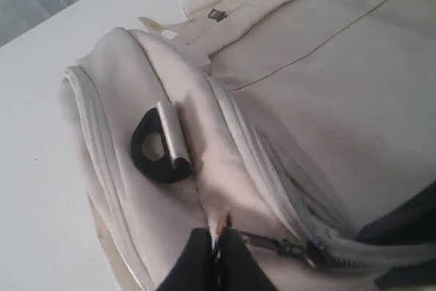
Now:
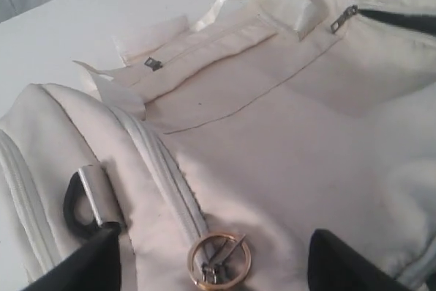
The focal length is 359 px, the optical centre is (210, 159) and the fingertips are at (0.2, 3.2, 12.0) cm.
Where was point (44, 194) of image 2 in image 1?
[113, 127]
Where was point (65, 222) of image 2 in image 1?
[132, 155]
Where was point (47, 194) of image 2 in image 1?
[116, 127]
